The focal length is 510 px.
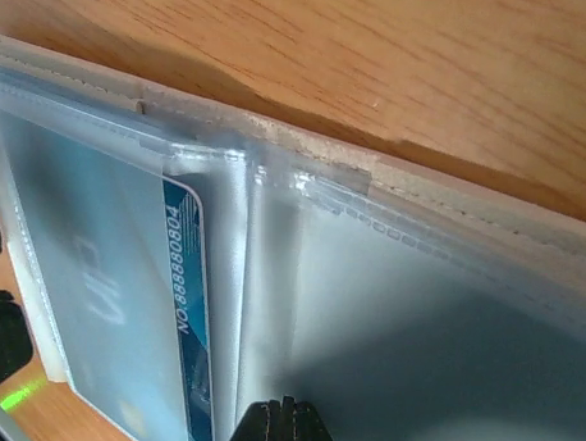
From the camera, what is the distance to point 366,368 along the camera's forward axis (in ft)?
0.248

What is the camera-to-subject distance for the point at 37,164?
0.321ft

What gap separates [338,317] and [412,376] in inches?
0.53

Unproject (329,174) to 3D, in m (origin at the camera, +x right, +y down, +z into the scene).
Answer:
(0.005, -0.006, 0.068)

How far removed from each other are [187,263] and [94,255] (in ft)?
0.093

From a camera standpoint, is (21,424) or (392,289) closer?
(392,289)

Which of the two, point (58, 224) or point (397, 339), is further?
point (58, 224)

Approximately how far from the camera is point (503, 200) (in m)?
0.058

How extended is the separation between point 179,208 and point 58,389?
0.530 ft

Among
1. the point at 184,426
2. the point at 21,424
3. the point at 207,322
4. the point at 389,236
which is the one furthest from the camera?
the point at 21,424

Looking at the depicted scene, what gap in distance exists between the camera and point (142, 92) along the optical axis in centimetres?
8.5

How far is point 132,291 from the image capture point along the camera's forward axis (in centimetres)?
9.6

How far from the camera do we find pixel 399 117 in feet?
0.204

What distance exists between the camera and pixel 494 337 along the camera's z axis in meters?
0.061

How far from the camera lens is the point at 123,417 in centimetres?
12.8

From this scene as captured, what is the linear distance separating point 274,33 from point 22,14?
65 millimetres

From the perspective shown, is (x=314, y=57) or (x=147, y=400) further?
(x=147, y=400)

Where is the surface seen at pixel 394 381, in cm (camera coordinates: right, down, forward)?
(1.5, 2.4, 7.3)

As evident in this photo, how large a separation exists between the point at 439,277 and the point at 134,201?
0.050 meters

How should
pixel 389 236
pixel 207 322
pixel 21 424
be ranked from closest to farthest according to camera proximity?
1. pixel 389 236
2. pixel 207 322
3. pixel 21 424

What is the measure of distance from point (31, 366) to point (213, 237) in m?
0.173

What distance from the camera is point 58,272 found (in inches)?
4.45

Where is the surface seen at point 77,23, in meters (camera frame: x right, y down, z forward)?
(-0.040, -0.036, 0.092)
